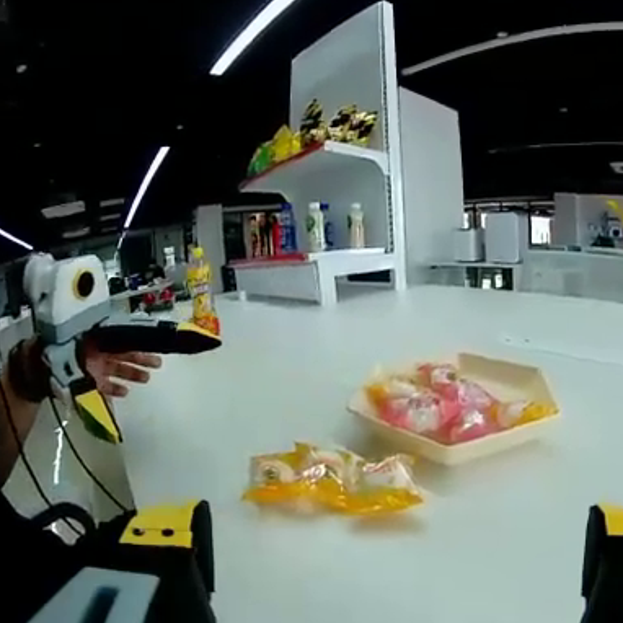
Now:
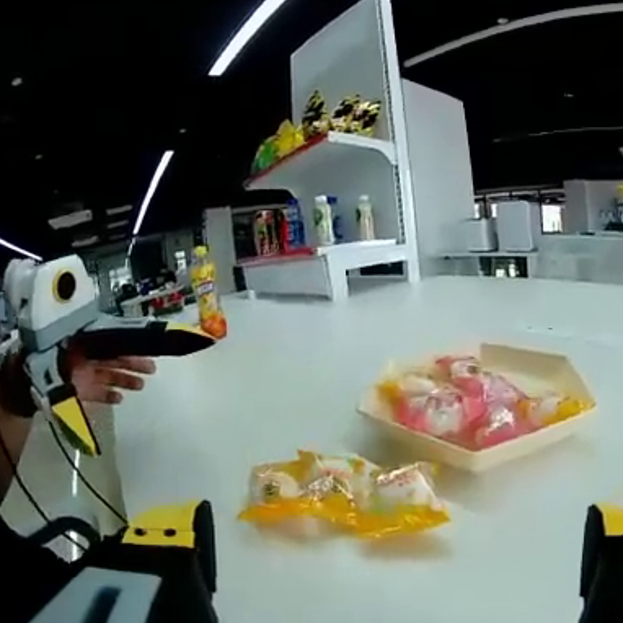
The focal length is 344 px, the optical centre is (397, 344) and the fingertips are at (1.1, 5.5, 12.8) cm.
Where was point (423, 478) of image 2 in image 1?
[402, 467]
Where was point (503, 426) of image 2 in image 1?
[473, 426]
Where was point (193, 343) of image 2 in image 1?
[201, 343]
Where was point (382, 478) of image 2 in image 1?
[367, 468]
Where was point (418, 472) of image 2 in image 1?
[398, 463]
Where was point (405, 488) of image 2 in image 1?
[387, 475]
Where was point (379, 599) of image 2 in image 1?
[364, 566]
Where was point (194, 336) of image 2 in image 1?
[203, 337]
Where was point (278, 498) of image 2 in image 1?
[277, 481]
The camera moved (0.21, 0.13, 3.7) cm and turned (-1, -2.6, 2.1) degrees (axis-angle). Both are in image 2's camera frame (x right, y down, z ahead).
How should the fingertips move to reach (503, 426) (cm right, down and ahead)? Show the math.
Same point in image 1: (473, 426)
Lens distortion: too large to triangulate
Depth by eye ~ 22.7 cm
Right of the camera ~ 7.3 cm
Down from the camera ~ 5.7 cm
From the fingertips = (right, down, depth) - fingertips = (7.3, 5.7, 22.7) - (1.1, 5.5, 12.8) = (6.2, 0.2, 9.9) cm
Between the fingers? no
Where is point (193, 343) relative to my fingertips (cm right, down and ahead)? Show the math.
Same point in image 1: (201, 343)
Lens distortion: noticeable, but triangulation still works here
With the camera's turn undone = (201, 343) rotated by (1, 2.6, -2.1) degrees = (221, 344)
Parallax in x = 221 - 193 = 28 px
Pixels from centre = 221 - 397 = -176 px
Depth = (focal length * move right - pixels from centre * move ahead) / parallax = (344 * 0.21 - (-176) * 3.7) / 28 = (72.24 - (-651.2)) / 28 = 723.44 / 28 = 25.8 cm
Right of the camera ~ -17.5 cm
Down from the camera ~ -0.1 cm
From the fingertips = (right, down, depth) - fingertips = (-17.5, -0.1, 25.8) - (1.1, 5.5, 12.8) = (-18.6, -5.6, 13.0) cm
Between the fingers? no
